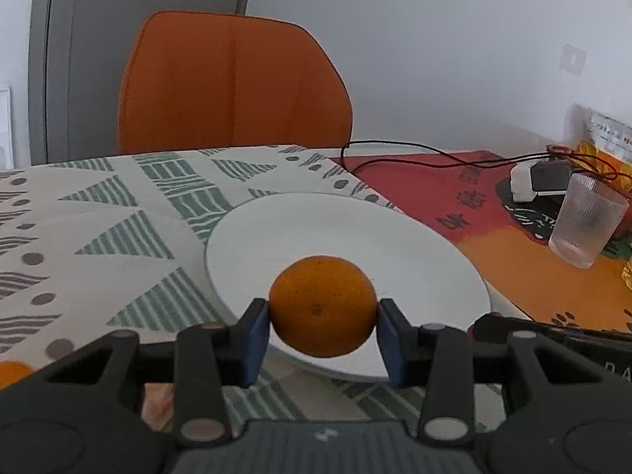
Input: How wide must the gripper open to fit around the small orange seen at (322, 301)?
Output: 0.036 meters
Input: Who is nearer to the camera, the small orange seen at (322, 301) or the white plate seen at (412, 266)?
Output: Going with the small orange.
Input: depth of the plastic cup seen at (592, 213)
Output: Around 0.423 meters.
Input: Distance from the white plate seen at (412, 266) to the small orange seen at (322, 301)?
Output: I'd say 0.219 meters.
